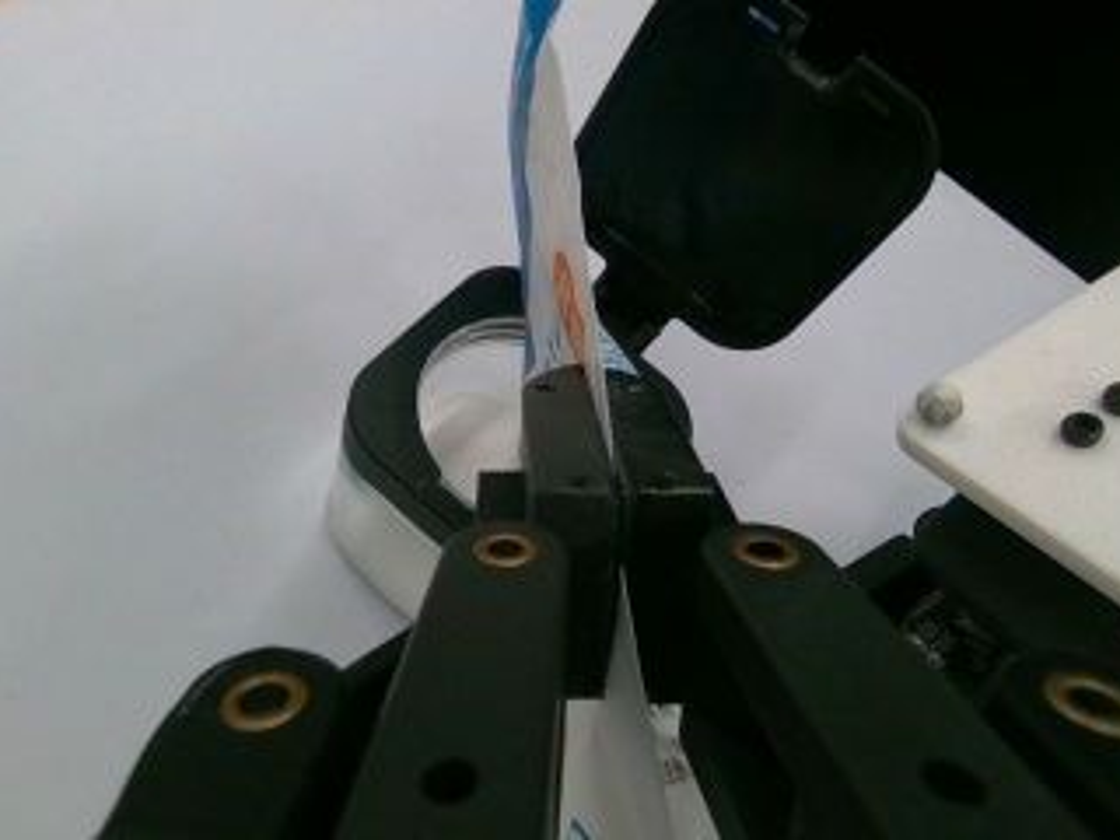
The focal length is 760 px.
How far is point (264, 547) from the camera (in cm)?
23.4
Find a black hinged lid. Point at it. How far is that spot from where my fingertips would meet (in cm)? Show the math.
Where the fingertips would meet: at (579, 433), depth ≈ 11.2 cm
Black hinged lid: at (754, 159), depth ≈ 17.4 cm
Ahead = object depth - fingertip depth = 17.4 - 11.2 = 6.2 cm
Right of the fingertips ≈ 4.6 cm
Down from the fingertips ≈ -6.2 cm
Distance = sqrt(ahead^2 + right^2 + down^2) = sqrt(6.2^2 + 4.6^2 + (-6.2)^2) = 9.9 cm
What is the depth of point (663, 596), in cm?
8.8
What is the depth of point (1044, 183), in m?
0.602
